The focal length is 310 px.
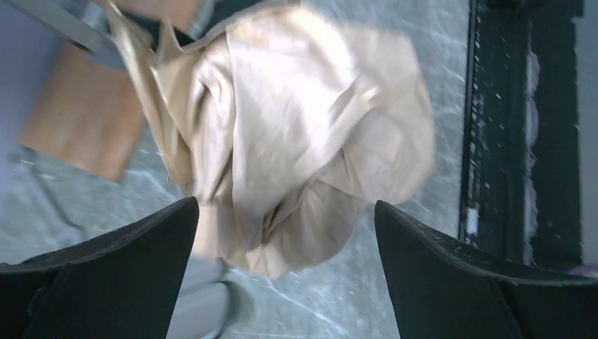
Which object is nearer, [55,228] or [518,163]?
[518,163]

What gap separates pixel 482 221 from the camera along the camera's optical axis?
0.364 metres

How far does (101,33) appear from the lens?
0.462 meters

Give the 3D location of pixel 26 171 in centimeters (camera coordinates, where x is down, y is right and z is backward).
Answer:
(0.1, -46.2, -51.1)

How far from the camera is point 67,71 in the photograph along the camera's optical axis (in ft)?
1.720

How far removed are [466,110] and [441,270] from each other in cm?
37.8

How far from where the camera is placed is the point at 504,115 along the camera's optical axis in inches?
15.08

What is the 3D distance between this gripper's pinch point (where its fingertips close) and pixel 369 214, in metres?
0.265

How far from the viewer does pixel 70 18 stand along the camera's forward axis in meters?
0.421

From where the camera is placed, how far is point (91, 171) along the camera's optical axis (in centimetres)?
47.3

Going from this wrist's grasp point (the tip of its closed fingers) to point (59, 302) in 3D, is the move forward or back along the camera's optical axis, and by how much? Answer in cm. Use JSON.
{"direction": "back", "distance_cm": 8.6}

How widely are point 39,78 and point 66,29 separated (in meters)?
0.183

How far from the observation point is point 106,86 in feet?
1.642

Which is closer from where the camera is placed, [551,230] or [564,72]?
[551,230]

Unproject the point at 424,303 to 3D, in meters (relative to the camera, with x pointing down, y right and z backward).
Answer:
(0.040, 0.038, -0.091)

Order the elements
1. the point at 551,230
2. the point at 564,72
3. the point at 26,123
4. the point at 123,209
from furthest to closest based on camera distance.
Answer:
the point at 26,123, the point at 123,209, the point at 564,72, the point at 551,230

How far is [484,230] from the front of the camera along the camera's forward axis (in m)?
0.362

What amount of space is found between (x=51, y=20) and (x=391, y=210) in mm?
510

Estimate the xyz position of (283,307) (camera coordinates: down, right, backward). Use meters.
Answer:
(0.174, -0.018, -0.389)

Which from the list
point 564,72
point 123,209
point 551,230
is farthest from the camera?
point 123,209

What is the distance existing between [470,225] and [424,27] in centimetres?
27.9

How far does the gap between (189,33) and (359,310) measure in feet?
1.622

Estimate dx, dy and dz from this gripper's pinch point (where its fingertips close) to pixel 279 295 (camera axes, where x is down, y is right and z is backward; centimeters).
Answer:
(14.3, -1.8, -24.4)

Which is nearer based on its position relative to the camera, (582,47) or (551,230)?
(551,230)

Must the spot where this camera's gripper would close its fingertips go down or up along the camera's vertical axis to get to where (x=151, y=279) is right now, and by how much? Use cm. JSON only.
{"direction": "down", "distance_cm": 1.9}

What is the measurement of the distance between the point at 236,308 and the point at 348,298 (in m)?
0.147

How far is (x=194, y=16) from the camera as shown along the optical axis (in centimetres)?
50.8
